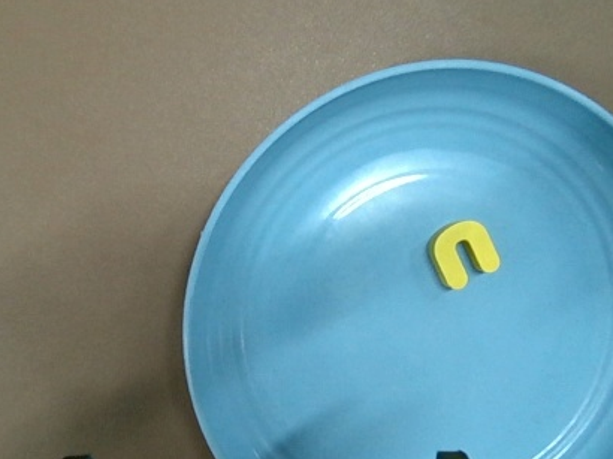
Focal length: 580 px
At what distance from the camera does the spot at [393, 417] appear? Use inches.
9.1 inches

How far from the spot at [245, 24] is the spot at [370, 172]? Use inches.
2.9 inches

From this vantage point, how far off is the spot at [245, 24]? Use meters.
0.222 meters

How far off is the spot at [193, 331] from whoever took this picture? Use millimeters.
204 millimeters

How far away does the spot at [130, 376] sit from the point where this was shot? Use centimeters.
22.6 centimeters

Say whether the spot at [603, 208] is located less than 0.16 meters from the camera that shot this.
no

